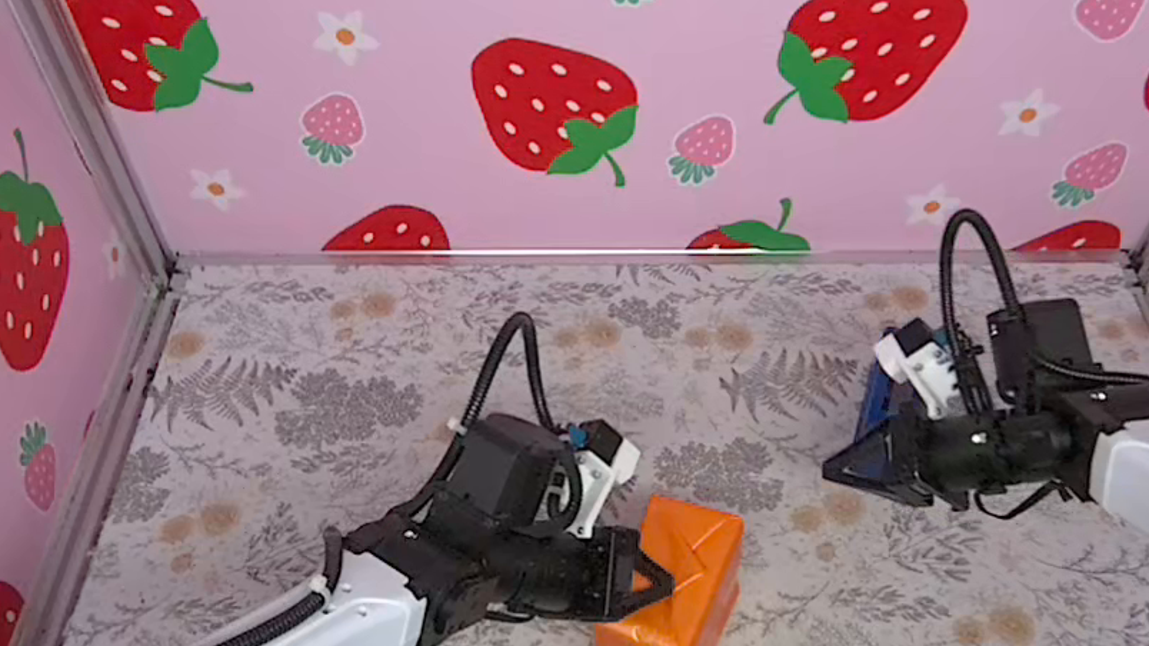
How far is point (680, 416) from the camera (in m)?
1.098
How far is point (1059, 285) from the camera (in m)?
1.228
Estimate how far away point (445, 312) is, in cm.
120.0
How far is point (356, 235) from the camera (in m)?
1.273
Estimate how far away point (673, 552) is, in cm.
84.5
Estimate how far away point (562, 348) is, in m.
1.160
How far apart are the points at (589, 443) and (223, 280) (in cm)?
63.3
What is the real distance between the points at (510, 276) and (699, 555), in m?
0.498
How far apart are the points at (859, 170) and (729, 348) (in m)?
0.255
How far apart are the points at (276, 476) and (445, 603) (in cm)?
48.4
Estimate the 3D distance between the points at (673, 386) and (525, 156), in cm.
30.8
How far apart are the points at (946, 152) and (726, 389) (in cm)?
37.2
